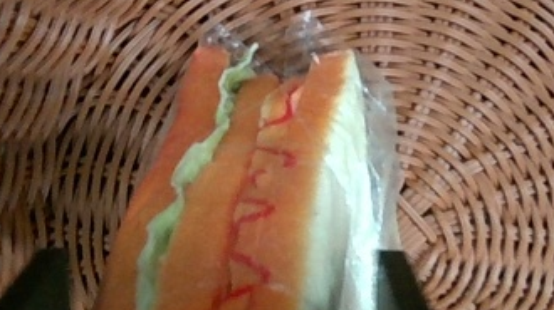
The separation between the fingertips and the sandwich at (239, 247) measures 0.043 metres.
